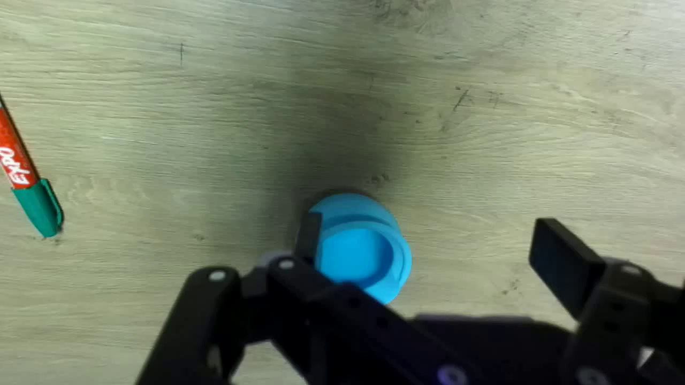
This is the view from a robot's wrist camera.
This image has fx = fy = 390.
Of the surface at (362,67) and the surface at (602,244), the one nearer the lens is the surface at (362,67).
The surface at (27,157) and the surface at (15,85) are 2in apart.
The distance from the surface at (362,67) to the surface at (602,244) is 15in.
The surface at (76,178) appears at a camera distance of 13in.
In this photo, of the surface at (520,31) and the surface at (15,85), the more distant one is the surface at (520,31).
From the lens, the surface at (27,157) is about 12in away.
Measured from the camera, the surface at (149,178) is 13in away.
